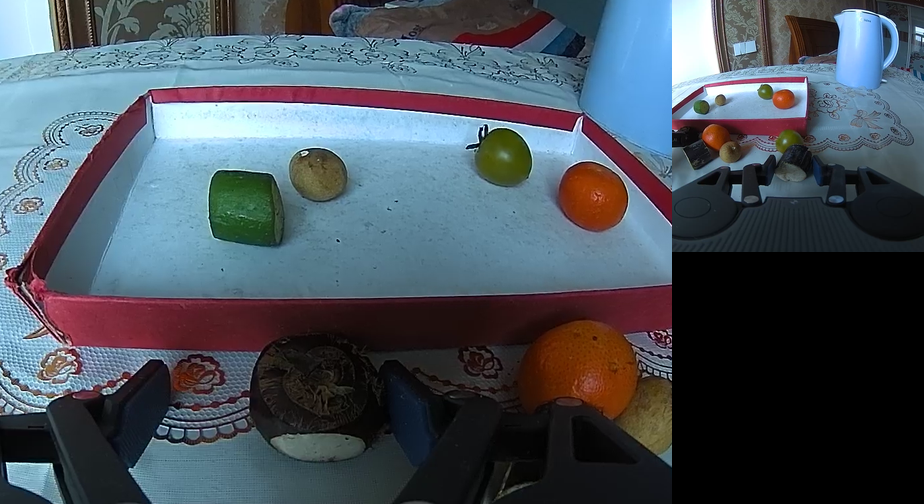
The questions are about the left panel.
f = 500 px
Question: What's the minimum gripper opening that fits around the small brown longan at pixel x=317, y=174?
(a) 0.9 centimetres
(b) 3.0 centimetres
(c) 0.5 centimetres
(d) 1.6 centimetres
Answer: b

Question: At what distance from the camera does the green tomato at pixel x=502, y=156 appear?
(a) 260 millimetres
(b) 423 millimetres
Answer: a

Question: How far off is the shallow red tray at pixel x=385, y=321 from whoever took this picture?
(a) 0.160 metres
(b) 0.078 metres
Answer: a

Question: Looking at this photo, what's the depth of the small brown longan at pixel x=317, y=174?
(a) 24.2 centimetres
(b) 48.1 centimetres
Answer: a

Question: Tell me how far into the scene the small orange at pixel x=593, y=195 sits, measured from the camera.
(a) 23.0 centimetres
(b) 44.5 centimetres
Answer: a

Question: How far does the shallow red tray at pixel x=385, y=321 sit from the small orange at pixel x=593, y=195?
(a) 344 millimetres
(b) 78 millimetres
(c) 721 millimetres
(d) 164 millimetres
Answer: d

